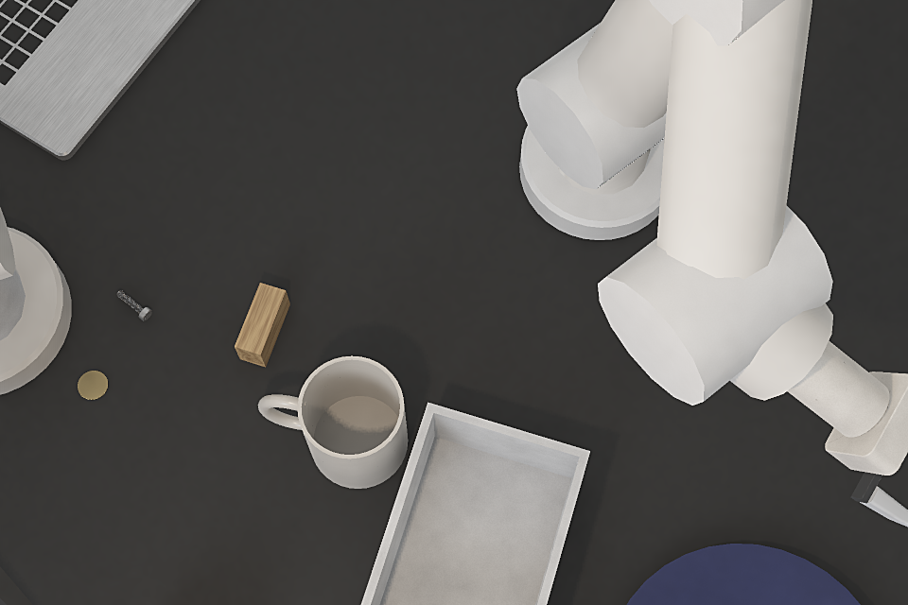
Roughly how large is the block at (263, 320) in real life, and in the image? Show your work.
Physical size ≈ 6.4 cm
Endpoints: (248, 361), (276, 288)
Apparent size = √((276 - 248)² + (361 - 288)²) = 78 px
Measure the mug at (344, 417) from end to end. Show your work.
Physical size ≈ 8.5 cm
Endpoints: (311, 452), (389, 372)
Apparent size = √((389 - 311)² + (452 - 372)²) = 112 px
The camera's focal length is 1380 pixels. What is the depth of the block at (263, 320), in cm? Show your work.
Depth = focal length × physical size / apparent size = 1380 × 6.4 / 78 = 113.2 cm
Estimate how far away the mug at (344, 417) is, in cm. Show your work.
Depth = focal length × physical size / apparent size = 1380 × 8.5 / 112 = 104.7 cm
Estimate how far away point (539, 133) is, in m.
1.101
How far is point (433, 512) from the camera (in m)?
1.098
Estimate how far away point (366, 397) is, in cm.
113.0
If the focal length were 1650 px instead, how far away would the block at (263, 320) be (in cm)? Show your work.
Depth = focal length × physical size / apparent size = 1650 × 6.4 / 78 = 135.4 cm
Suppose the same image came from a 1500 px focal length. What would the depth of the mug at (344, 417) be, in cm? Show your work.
Depth = focal length × physical size / apparent size = 1500 × 8.5 / 112 = 113.8 cm
